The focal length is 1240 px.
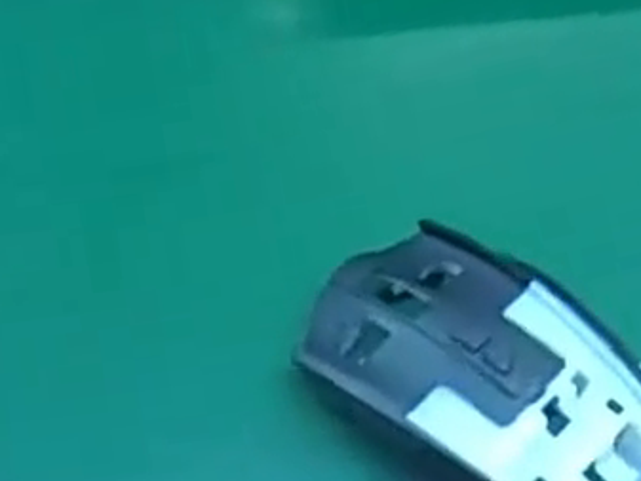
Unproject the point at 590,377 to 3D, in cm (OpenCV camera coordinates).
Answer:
(6.6, 3.3, 32.0)

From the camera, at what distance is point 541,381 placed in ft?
1.033

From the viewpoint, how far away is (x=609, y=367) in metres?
0.321

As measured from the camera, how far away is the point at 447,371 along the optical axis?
31.6 centimetres

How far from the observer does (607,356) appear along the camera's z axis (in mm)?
322

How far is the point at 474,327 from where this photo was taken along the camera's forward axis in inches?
12.75

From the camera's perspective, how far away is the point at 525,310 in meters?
0.329

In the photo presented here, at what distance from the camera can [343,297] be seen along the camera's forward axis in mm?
340

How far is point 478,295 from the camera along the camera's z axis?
1.096 feet

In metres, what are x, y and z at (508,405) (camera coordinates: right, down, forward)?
(0.044, 0.039, 0.309)

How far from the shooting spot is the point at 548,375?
31.6 centimetres

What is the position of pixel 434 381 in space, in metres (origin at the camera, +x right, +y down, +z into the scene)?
(0.027, 0.034, 0.315)

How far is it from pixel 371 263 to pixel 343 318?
1.8 centimetres
